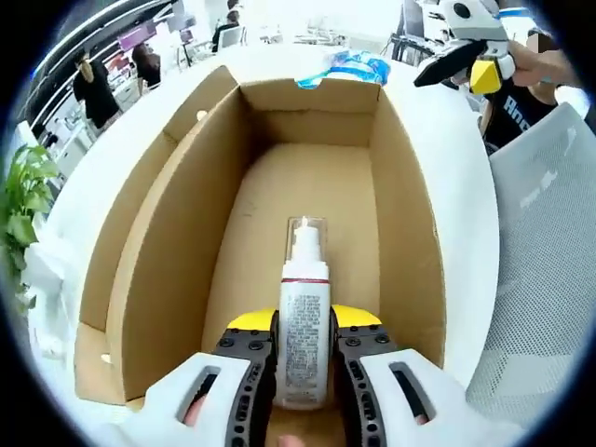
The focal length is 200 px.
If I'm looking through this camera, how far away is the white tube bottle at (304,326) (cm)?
9.1 cm
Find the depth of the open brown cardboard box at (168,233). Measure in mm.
107 mm
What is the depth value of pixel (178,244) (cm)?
11.8 cm
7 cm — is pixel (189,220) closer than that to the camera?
no
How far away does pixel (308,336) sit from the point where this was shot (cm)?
8.8 cm
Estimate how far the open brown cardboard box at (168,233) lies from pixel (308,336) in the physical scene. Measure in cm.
10.7 cm
